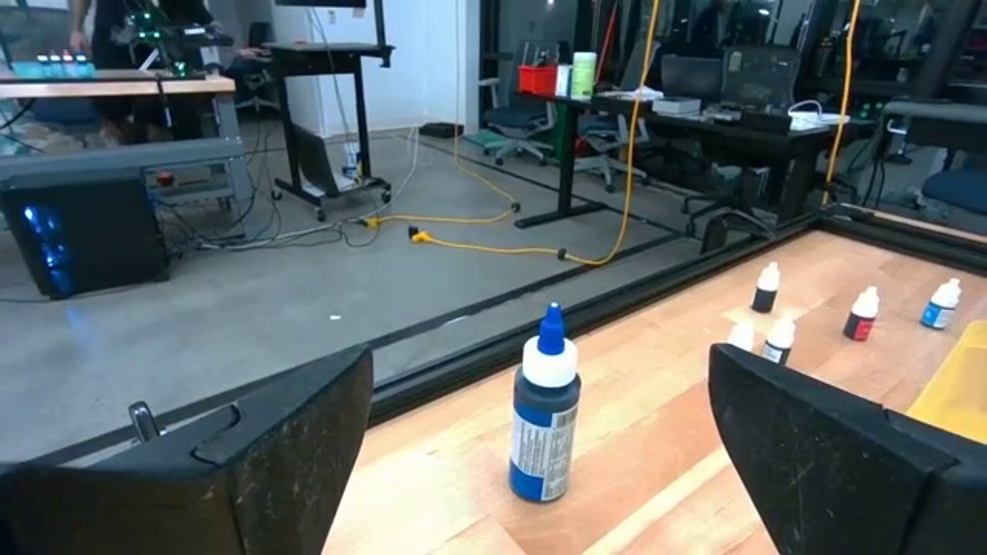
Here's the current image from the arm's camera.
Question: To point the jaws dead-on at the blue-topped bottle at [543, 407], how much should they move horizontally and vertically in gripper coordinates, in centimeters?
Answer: right 1.2 cm / down 8.7 cm

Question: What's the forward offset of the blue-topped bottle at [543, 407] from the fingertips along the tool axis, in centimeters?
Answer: approx. 11.5 cm

